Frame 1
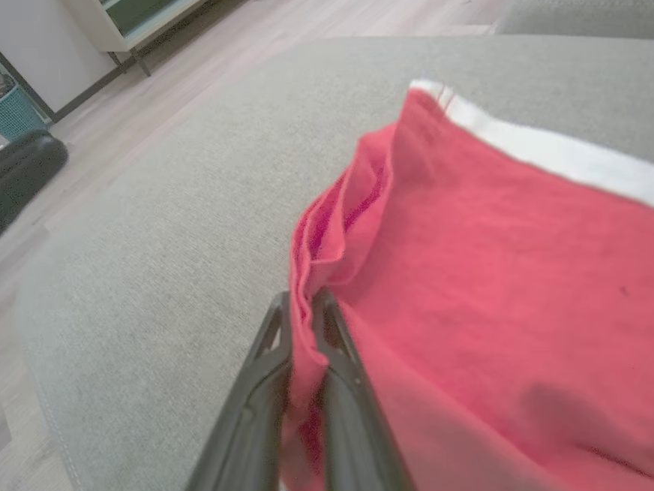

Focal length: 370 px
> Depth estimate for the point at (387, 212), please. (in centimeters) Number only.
14.0
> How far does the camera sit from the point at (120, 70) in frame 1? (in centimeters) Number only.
203.8
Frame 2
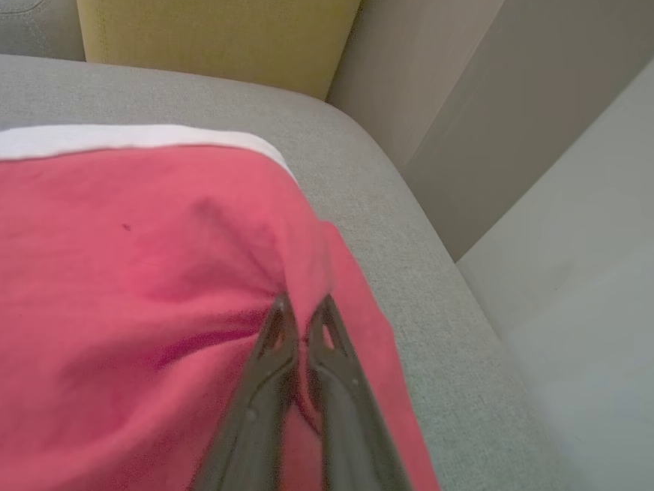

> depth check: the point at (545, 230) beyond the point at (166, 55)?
Yes
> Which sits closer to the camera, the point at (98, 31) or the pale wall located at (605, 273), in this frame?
point at (98, 31)
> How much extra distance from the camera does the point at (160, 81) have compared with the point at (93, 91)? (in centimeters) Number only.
4.8
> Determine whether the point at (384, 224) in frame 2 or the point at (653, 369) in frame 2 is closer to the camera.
point at (384, 224) in frame 2
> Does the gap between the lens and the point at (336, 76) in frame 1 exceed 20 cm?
Yes
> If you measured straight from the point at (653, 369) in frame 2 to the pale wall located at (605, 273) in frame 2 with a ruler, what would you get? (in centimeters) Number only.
11.8
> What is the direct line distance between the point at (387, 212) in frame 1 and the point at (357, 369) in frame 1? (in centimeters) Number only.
7.8
